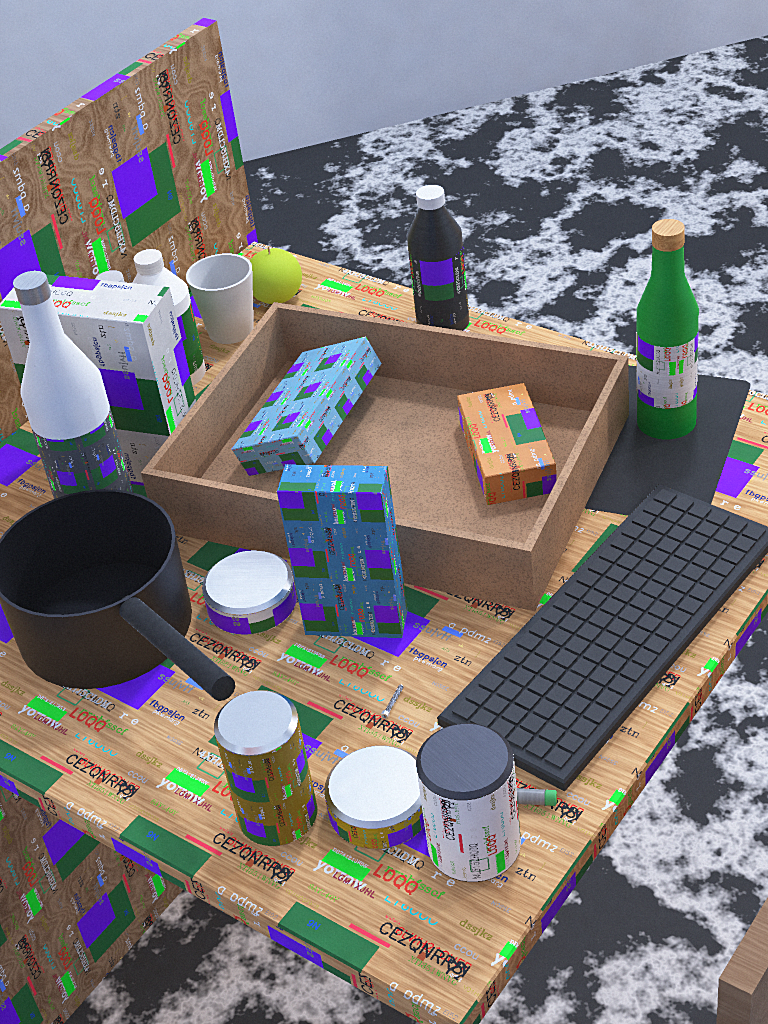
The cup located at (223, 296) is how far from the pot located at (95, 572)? 1.3 feet
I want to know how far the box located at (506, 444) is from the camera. 5.3 feet
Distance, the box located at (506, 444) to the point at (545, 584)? 0.6 feet
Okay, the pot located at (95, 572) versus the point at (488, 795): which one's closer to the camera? the point at (488, 795)
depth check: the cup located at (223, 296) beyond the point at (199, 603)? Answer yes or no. yes
